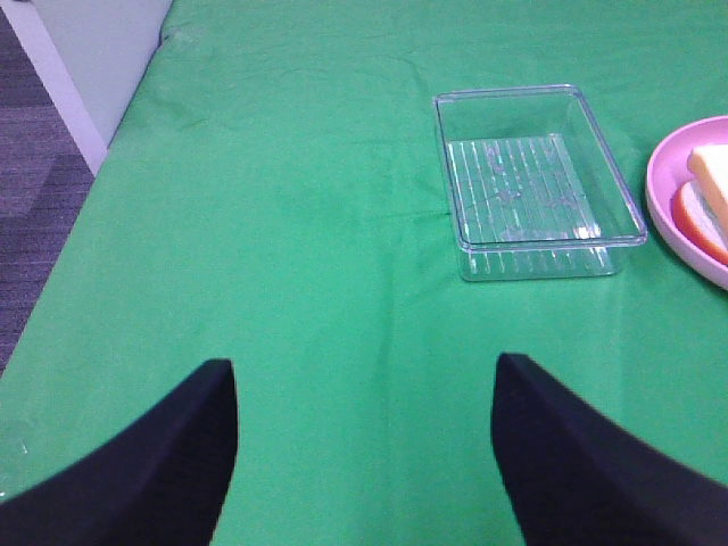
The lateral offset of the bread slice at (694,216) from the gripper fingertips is 26.6 centimeters to the right.
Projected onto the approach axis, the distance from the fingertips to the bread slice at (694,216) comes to 32.0 centimeters.
